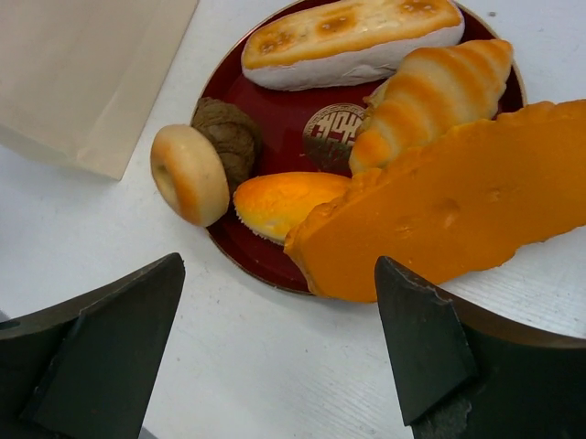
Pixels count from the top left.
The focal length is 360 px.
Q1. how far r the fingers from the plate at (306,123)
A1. About 23 centimetres.

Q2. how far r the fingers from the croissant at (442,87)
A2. About 18 centimetres.

